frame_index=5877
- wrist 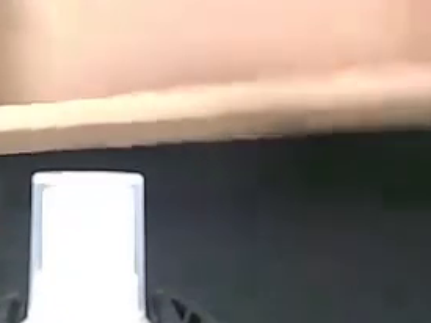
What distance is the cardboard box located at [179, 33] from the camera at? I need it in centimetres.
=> 23.0 cm.
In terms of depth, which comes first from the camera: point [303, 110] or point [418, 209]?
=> Point [303, 110].
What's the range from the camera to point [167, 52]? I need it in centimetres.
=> 22.9 cm.
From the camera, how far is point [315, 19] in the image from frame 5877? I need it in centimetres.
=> 23.6 cm.
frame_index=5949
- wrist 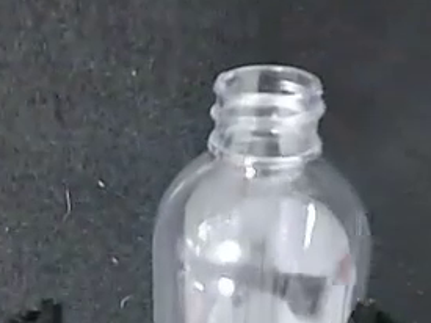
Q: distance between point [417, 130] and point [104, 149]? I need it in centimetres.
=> 6.4 cm.
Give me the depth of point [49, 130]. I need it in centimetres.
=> 14.9 cm.
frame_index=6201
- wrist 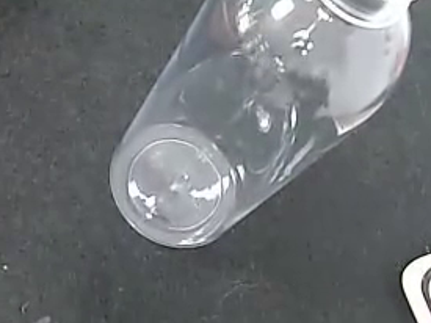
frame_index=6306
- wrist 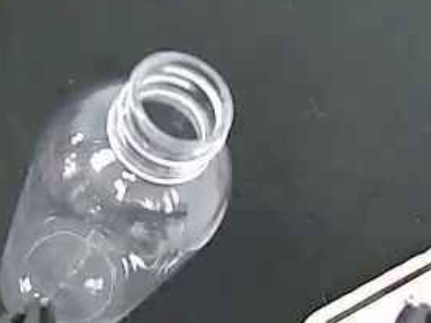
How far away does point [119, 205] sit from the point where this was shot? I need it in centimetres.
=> 12.9 cm.
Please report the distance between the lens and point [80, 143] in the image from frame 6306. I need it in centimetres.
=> 13.1 cm.
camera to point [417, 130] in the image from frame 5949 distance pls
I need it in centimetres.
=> 15.0 cm.
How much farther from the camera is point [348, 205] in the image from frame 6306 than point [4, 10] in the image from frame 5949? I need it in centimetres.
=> 11.8 cm.
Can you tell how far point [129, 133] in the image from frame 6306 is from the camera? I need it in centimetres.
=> 11.9 cm.
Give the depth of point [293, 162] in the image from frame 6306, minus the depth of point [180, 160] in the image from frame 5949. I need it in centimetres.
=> 10.4 cm.
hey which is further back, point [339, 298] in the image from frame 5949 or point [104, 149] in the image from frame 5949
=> Point [104, 149] in the image from frame 5949.
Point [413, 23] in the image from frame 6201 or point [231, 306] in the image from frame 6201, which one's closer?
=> Point [231, 306] in the image from frame 6201.
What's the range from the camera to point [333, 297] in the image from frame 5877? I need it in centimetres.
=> 22.9 cm.
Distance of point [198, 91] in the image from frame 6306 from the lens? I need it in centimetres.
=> 12.4 cm.
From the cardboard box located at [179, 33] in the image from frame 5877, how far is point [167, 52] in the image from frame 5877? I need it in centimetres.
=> 0.7 cm.
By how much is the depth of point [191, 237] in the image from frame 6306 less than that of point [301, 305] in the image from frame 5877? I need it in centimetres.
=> 9.1 cm.
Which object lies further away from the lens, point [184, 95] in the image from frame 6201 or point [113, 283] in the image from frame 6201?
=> Point [113, 283] in the image from frame 6201.
